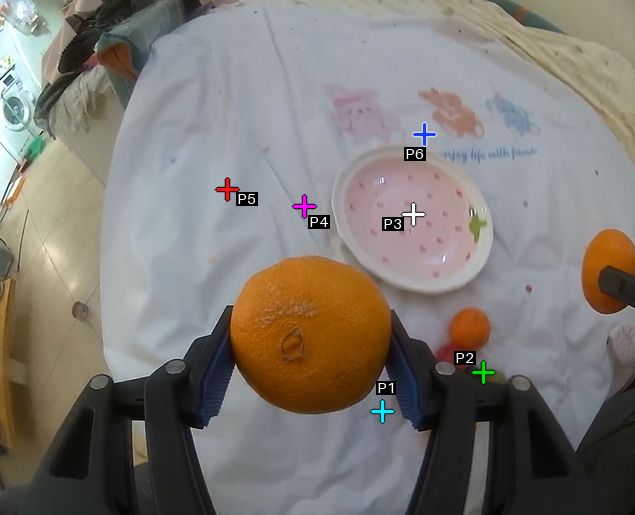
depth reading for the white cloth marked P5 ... 30.5 centimeters.
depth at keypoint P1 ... 21.2 centimeters.
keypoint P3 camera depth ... 31.8 centimeters.
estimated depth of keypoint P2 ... 22.7 centimeters.
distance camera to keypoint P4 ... 30.7 centimeters.
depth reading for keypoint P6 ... 36.8 centimeters.
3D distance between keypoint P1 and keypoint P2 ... 11.4 centimeters.
